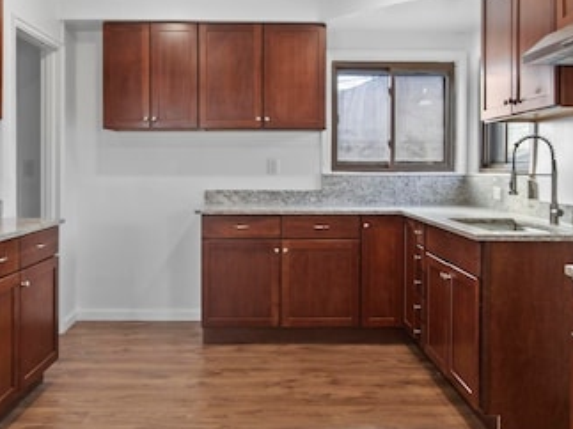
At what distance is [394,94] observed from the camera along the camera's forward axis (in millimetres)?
4733

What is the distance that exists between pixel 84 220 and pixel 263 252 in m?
1.52

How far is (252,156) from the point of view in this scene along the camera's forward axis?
4.61 m

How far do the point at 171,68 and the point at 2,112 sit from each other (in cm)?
127

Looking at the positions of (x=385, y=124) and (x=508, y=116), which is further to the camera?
(x=385, y=124)

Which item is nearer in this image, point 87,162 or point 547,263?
point 547,263

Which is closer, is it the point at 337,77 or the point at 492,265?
the point at 492,265

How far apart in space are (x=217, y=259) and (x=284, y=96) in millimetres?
1227

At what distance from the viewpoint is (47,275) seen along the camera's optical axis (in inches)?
129

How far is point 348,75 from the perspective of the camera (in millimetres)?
4744

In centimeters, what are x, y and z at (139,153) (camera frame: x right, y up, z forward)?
(-112, 47, 459)

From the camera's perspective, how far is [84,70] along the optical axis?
4.52 m

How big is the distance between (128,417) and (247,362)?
0.96 m

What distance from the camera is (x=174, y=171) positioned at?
4608 mm

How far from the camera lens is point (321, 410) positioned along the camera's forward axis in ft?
10.0

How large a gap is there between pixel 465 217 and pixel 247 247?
140 centimetres

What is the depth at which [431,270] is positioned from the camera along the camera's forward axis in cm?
346

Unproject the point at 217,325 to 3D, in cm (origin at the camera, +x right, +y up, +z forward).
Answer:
(-46, -73, 411)

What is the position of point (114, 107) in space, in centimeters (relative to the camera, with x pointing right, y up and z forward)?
(-121, 76, 424)

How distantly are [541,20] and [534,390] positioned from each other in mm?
1631

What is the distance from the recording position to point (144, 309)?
4.70 m
